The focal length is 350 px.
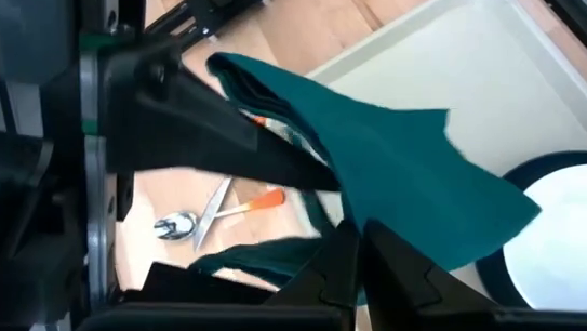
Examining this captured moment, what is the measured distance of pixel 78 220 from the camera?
11.5 centimetres

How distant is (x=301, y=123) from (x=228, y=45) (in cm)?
51.1

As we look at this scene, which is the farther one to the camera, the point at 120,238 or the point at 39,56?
the point at 120,238

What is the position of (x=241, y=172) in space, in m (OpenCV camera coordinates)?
(-0.016, 0.002, 0.113)

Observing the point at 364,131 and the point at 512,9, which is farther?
the point at 512,9

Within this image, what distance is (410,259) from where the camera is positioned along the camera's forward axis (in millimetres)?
74

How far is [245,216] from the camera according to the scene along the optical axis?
0.504m

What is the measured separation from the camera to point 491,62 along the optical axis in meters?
0.427

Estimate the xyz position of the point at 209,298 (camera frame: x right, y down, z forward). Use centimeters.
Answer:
(-3.9, 6.1, 16.1)

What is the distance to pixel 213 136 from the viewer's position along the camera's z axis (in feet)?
0.347

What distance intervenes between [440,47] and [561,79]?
0.146m

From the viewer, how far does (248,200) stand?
50.8cm

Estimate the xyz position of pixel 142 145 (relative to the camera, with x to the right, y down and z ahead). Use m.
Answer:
(-0.044, -0.006, 0.106)

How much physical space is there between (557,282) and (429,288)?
1.220 ft

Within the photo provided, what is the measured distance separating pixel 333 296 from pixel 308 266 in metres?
0.014

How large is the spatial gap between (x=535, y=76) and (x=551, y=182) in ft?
0.502

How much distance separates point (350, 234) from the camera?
91 millimetres

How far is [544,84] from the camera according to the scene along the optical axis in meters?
0.398

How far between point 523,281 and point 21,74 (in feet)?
1.258

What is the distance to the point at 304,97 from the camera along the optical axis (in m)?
0.123

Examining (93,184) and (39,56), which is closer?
(39,56)

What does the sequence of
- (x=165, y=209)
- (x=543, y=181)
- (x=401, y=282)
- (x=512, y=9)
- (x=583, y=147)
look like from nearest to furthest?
(x=401, y=282) < (x=543, y=181) < (x=583, y=147) < (x=512, y=9) < (x=165, y=209)

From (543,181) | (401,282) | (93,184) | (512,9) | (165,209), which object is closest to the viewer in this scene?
(401,282)
